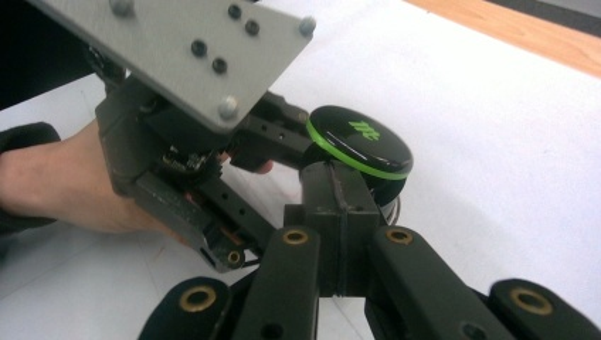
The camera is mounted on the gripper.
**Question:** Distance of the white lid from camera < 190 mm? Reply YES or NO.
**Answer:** No white lid in view, so I can't say.

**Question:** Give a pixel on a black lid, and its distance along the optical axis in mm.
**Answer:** [357, 142], 119 mm

